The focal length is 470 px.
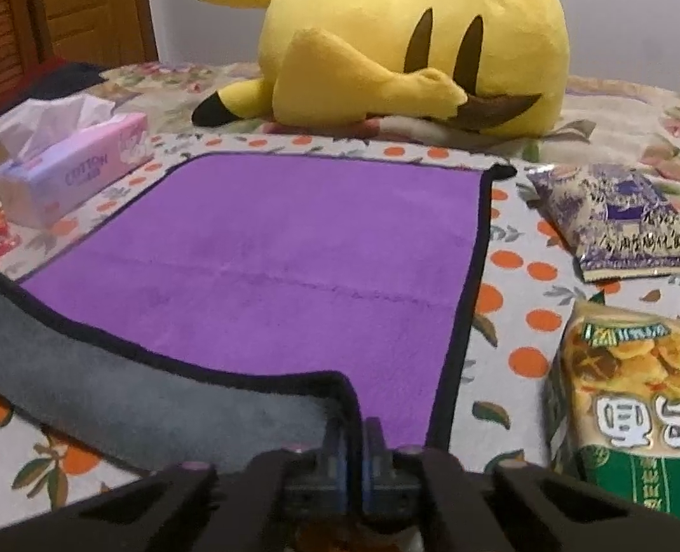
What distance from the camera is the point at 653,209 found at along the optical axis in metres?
0.277

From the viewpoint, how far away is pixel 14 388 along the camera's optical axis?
17.8cm

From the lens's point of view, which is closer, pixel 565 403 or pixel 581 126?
pixel 565 403

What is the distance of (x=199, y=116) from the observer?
0.627 m

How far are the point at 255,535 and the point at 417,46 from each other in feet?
1.678

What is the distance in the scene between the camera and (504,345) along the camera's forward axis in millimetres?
221

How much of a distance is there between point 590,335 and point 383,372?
0.093m

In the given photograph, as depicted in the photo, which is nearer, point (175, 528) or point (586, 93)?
point (175, 528)

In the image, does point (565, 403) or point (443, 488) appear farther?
point (565, 403)

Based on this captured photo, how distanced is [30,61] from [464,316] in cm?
102.2

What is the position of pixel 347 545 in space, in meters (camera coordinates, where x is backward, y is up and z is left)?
(-0.135, -0.087, -0.002)

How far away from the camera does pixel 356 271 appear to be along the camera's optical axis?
273 mm

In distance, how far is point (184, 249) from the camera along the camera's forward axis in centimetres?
30.6

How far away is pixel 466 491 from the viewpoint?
0.247 feet

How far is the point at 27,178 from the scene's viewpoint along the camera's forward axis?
34.1 centimetres

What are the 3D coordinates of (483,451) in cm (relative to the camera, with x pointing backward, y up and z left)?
(-17.1, -6.9, -5.7)

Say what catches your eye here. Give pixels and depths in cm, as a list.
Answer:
- purple snack bag [619, 219]: 27.1 cm

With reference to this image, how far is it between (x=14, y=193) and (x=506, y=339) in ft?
1.396
